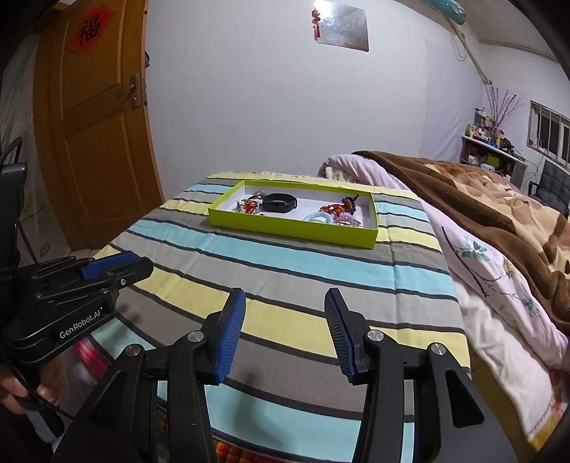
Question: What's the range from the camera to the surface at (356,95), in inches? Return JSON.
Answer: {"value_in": 48}

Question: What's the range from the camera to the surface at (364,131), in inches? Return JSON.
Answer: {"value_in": 55}

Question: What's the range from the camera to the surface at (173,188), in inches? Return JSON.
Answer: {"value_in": 54}

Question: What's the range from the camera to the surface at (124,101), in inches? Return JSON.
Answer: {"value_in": 28}

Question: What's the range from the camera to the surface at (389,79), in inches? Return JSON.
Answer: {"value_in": 46}

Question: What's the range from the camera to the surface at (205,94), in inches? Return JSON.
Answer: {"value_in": 42}

